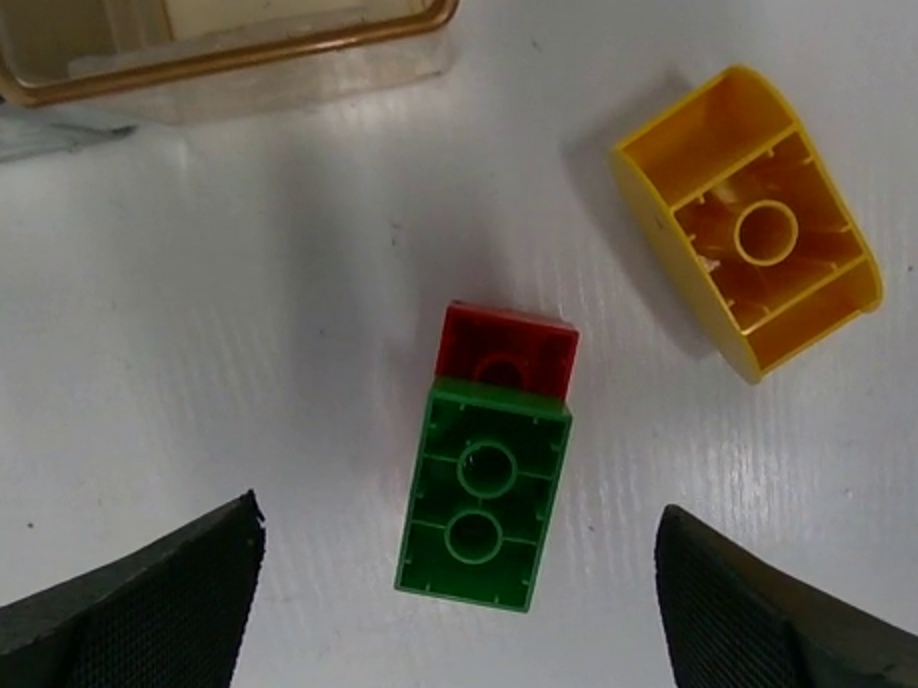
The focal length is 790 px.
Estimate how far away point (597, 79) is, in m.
0.19
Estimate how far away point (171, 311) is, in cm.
20.5
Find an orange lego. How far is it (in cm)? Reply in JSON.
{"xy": [749, 223], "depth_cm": 16.7}
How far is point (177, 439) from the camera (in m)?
0.21
